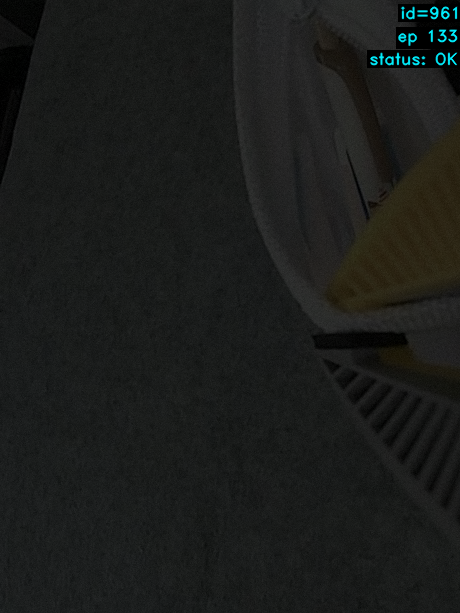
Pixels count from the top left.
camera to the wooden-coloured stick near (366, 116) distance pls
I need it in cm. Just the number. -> 16
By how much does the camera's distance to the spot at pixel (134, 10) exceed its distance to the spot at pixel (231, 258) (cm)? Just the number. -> 10
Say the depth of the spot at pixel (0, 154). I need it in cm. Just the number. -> 167
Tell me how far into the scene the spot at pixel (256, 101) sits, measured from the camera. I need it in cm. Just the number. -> 16
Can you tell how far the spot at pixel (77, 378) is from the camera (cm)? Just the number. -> 44
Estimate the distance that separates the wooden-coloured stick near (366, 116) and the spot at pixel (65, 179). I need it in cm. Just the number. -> 37
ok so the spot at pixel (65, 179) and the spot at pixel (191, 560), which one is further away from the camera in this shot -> spot at pixel (65, 179)
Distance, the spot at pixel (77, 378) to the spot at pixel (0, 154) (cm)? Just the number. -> 142
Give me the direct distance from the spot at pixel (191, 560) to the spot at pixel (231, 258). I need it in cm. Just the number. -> 18
